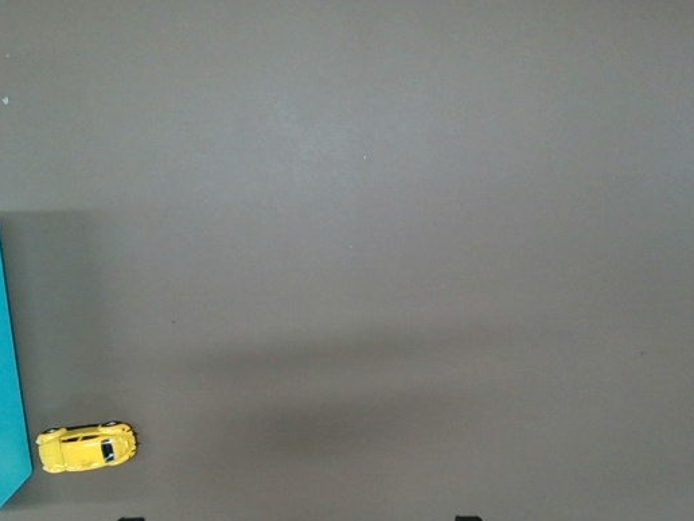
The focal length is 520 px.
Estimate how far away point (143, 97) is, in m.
0.51
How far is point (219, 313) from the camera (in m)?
0.56
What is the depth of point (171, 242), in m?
0.54
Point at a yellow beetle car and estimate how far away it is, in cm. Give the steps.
Location: (86, 447)
Opposite edges: (39, 452), (136, 441)
Span in the image = √((136 − 39)² + (452 − 441)²) = 98 px
True span ≈ 10.7 cm
Depth = focal length × true span / span in the image = 520 × 10.7 / 98 = 56.8 cm
